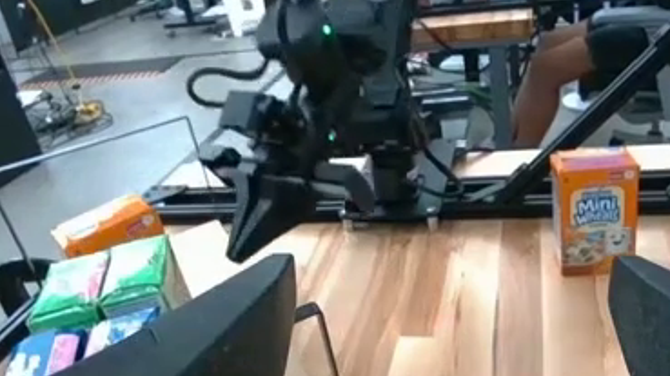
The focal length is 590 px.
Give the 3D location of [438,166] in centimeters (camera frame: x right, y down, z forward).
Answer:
(13.6, -2.8, 76.0)

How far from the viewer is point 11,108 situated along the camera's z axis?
12.226 feet

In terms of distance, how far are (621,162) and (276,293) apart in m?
0.508

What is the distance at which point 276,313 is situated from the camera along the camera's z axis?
9.5 centimetres

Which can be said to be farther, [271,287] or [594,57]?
[594,57]

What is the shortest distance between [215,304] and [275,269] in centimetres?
1.6

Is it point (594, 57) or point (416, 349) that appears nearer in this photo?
point (416, 349)

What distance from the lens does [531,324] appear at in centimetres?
53.5

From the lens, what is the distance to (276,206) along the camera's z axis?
51.6 cm

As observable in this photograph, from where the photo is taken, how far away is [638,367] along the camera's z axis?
91mm

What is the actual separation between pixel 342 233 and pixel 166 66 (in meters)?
4.793

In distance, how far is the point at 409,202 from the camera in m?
0.733

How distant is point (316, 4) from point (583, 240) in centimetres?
34.0

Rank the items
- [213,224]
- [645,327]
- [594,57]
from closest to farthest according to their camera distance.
1. [645,327]
2. [213,224]
3. [594,57]

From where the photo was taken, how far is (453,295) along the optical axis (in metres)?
0.594

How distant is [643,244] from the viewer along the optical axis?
599 mm

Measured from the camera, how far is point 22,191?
3.448 meters

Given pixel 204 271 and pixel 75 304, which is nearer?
pixel 75 304

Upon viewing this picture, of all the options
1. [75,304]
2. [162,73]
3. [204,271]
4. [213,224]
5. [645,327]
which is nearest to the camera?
[645,327]

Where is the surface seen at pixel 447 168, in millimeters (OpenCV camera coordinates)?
(155, -27, 795)

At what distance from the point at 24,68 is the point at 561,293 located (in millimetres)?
5379

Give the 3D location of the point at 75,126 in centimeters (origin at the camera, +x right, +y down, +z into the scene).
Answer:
(-177.5, -42.7, 428.3)

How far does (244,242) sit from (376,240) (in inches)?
9.54
